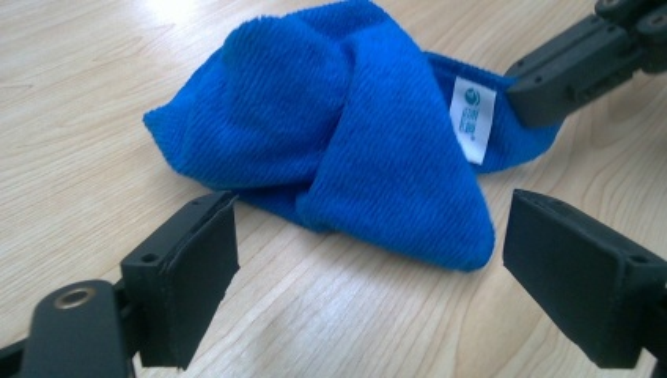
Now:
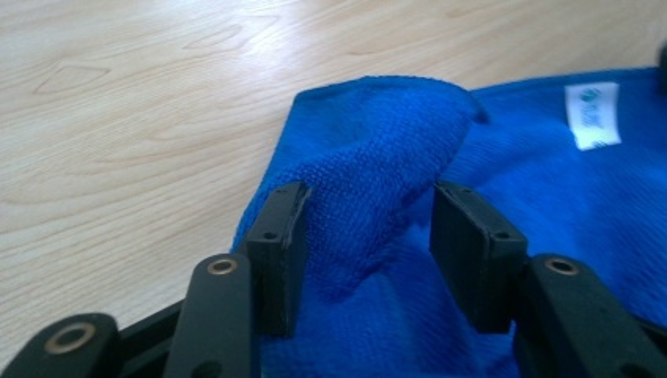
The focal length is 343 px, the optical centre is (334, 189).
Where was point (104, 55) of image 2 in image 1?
[29, 76]
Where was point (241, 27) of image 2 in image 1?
[141, 37]
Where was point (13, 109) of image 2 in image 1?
out of view
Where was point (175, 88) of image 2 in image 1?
[83, 90]
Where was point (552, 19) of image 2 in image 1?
out of view
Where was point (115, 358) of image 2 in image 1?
on the gripper
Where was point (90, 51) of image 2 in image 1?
[18, 74]
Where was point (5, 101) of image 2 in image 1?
out of view
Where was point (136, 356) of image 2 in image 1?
on the gripper
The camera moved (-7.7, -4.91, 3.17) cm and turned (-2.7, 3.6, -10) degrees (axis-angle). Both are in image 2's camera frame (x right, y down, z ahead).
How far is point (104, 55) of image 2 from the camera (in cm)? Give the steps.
Match in image 1: (29, 76)
Lens distortion: small
Without the rotation = (29, 76) rotated by (2.7, -3.6, 10) degrees = (9, -7)
Parallax in x = 9 - 104 = -95 px
Pixels from centre = 9 - 334 = -325 px
Depth = (focal length * move right - pixels from centre * move ahead) / parallax = (343 * (-7.7) - (-325) * 3.17) / (-95) = (-2641.1 - (-1030.25)) / (-95) = -1610.85 / (-95) = 17.0 cm
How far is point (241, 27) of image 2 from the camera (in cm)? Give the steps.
Match in image 1: (141, 37)
Lens distortion: small
Without the rotation = (141, 37) rotated by (2.7, -3.6, 10) degrees = (139, -24)
Parallax in x = 139 - 241 = -102 px
Pixels from centre = 139 - 334 = -195 px
Depth = (focal length * move right - pixels from centre * move ahead) / parallax = (343 * (-7.7) - (-195) * 3.17) / (-102) = (-2641.1 - (-618.15)) / (-102) = -2022.95 / (-102) = 19.8 cm
